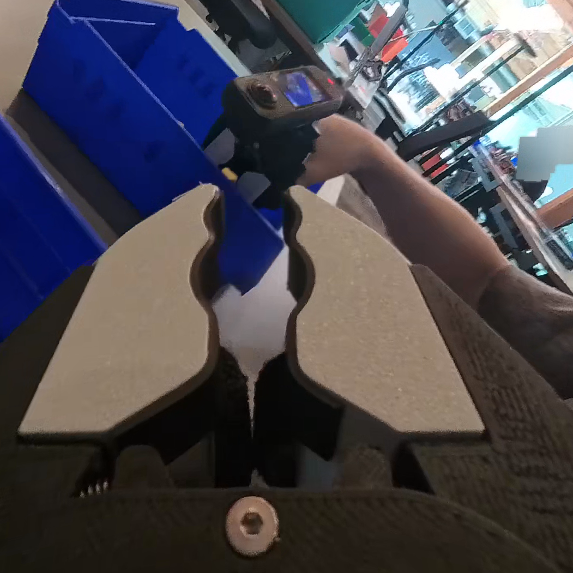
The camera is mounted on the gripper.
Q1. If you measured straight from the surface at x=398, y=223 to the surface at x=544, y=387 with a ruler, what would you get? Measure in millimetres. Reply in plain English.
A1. The vector from the surface at x=398, y=223 to the surface at x=544, y=387 has a length of 430mm.

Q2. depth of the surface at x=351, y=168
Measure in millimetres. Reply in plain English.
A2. The surface at x=351, y=168 is at a depth of 441mm.

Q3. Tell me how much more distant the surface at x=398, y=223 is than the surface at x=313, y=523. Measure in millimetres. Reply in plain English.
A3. How much farther the surface at x=398, y=223 is than the surface at x=313, y=523 from the camera: 434mm.

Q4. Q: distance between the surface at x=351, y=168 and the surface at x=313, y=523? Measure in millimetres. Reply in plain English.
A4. The Euclidean distance from the surface at x=351, y=168 to the surface at x=313, y=523 measures 419mm.

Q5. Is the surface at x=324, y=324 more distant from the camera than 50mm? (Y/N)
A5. Y

